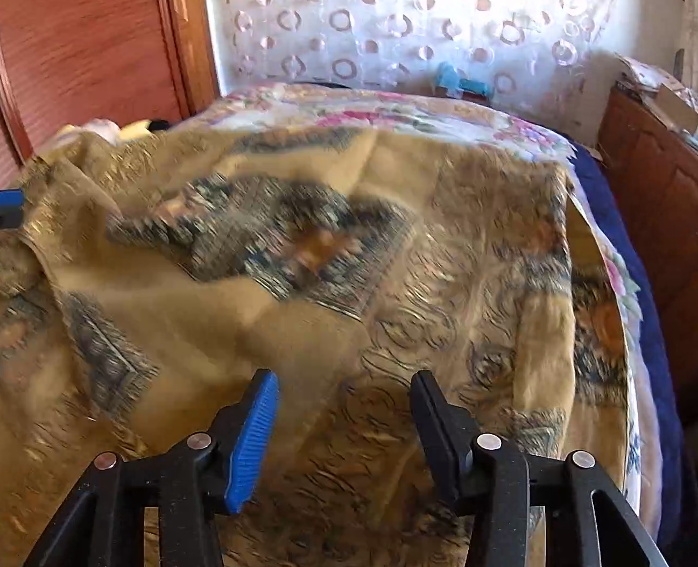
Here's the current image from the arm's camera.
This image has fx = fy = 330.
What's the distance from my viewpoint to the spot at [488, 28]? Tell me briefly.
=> Measured from the camera, the spot at [488, 28] is 46.5 inches away.
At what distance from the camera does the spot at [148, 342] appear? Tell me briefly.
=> From the lens, the spot at [148, 342] is about 5.5 inches away.
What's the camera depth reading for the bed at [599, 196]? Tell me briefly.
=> The estimated depth of the bed at [599, 196] from the camera is 28.5 inches.
